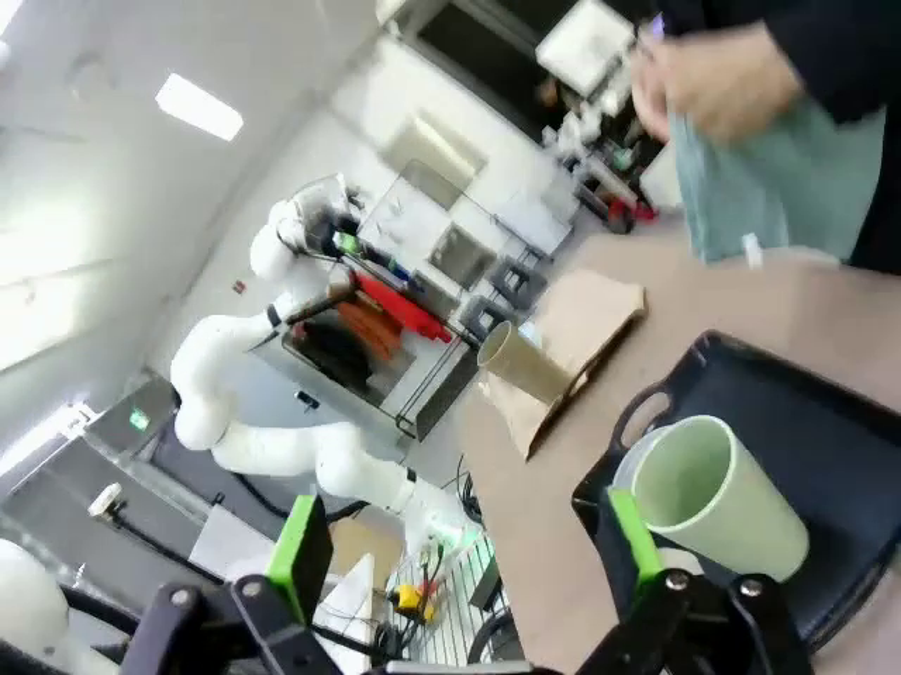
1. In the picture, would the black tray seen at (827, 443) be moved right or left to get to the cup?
left
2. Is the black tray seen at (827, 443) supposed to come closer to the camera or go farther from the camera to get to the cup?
farther
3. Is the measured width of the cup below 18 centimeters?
yes
